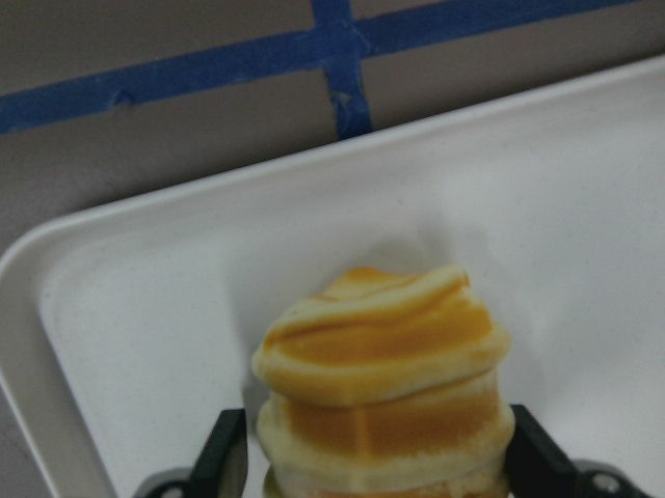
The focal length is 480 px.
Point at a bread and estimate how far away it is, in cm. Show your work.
Position in the image: (377, 365)
Opposite edges: (268, 384), (496, 381)
Size in the image = √((496 − 268)² + (384 − 381)²) = 228 px
Physical size ≈ 5.5 cm
Depth = focal length × physical size / size in the image = 480 × 5.5 / 228 = 11.6 cm
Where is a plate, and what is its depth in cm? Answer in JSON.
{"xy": [139, 301], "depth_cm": 14.3}
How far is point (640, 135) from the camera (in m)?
0.13
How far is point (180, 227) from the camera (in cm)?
13.7
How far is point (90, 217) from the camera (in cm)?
13.2
